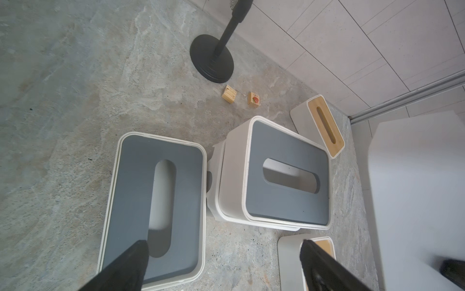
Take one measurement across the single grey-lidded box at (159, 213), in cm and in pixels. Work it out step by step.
True size ≈ 12.5 cm
Edges: (107, 205), (206, 222)
Size in the image = sqrt((206 - 107)^2 + (222 - 205)^2) = 100 px
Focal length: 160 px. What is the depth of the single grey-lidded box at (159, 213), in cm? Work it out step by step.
Distance = focal length * true size / size in the image = 160 * 12.5 / 100 = 20.0 cm
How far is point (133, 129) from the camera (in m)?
0.271
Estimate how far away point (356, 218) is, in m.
0.563
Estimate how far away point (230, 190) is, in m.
0.200
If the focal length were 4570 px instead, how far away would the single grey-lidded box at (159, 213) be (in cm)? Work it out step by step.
Distance = focal length * true size / size in the image = 4570 * 12.5 / 100 = 571.2 cm
